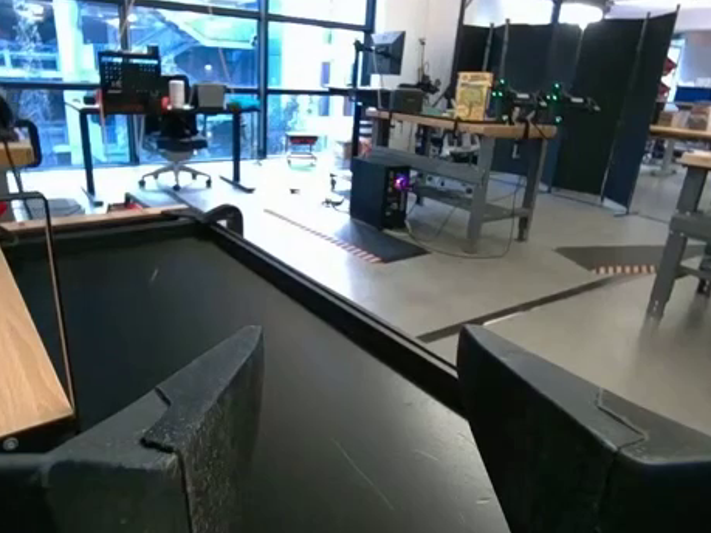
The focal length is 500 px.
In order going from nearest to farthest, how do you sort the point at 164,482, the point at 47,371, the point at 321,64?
the point at 164,482, the point at 47,371, the point at 321,64

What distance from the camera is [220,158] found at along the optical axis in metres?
5.17

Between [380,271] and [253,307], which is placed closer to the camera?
[253,307]

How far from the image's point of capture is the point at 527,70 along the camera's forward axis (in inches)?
172.05

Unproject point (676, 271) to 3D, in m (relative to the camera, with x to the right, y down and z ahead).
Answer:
(1.570, 0.028, 2.560)

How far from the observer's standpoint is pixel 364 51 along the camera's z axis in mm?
4837

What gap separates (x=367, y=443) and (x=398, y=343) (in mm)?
128

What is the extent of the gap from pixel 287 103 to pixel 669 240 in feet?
12.60

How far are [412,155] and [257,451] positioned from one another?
3.85 m

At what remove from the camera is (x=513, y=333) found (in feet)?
8.43

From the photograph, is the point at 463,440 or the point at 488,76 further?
the point at 488,76

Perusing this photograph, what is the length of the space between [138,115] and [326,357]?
4.59 metres

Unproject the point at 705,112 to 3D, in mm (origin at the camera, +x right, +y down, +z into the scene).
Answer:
(2793, -1232, 4185)

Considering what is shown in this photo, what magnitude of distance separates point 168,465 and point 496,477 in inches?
2.46

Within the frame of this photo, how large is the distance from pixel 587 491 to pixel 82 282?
2.038 ft

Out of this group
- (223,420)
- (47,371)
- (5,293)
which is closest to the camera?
(223,420)

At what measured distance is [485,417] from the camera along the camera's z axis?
0.10 m

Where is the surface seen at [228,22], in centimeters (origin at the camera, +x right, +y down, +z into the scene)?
(-119.8, -229.2, 467.0)

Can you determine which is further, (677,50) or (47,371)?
(677,50)

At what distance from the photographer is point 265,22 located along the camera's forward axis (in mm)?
4827

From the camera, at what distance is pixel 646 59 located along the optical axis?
4094 millimetres

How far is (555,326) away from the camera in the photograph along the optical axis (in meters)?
2.70

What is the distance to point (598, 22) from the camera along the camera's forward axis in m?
4.27
